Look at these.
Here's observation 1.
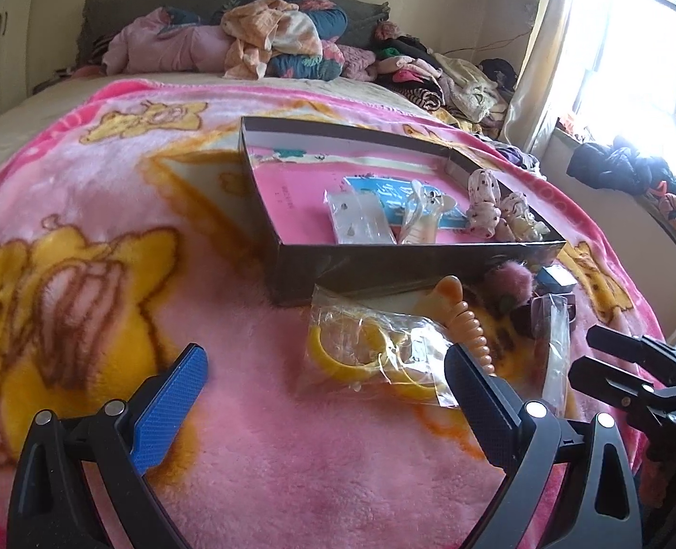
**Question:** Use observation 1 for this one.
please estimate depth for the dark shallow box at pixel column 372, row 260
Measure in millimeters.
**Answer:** 144mm.

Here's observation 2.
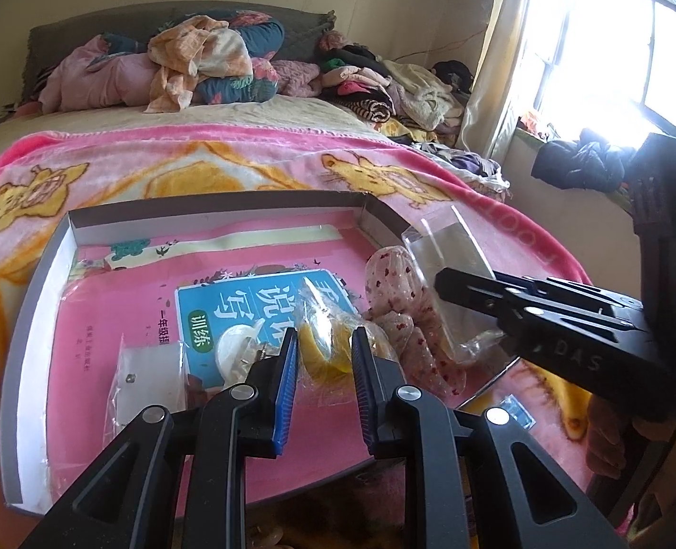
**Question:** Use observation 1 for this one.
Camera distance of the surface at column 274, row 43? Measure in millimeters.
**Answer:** 850mm.

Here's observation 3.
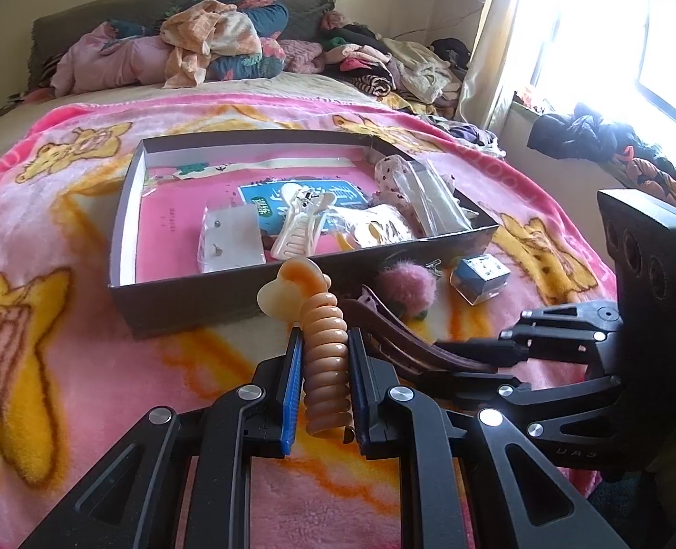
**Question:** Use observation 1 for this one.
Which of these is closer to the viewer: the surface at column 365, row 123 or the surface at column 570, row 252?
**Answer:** The surface at column 570, row 252.

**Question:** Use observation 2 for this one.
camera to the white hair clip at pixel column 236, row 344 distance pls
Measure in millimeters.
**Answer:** 125mm.

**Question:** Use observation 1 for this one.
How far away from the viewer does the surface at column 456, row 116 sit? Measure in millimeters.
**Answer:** 1491mm.

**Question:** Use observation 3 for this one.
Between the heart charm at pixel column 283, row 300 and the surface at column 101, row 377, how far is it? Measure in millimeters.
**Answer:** 106mm.

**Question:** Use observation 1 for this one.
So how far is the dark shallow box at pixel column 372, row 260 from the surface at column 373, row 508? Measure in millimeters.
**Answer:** 115mm.

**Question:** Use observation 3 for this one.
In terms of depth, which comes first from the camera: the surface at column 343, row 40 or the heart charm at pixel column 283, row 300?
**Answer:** The heart charm at pixel column 283, row 300.

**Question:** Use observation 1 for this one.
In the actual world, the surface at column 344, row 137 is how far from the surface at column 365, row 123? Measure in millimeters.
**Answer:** 234mm.

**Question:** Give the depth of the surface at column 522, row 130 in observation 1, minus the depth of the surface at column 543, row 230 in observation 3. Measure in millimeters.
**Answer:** 1064mm.

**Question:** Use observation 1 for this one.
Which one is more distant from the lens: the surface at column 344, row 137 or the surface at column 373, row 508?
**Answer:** The surface at column 344, row 137.

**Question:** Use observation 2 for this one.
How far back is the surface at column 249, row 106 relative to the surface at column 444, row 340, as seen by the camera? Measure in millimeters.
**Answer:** 706mm.

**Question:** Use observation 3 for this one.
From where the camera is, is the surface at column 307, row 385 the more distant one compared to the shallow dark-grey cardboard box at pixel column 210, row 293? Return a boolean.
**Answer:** False

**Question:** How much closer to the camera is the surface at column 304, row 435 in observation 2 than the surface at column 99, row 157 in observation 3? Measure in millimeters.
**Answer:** 139mm.

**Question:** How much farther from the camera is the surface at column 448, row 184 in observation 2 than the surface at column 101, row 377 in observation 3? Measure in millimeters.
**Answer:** 390mm.

